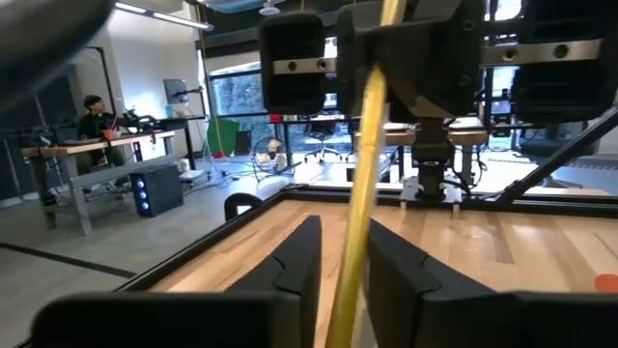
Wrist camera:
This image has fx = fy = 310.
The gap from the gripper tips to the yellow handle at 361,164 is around 0.027 meters.
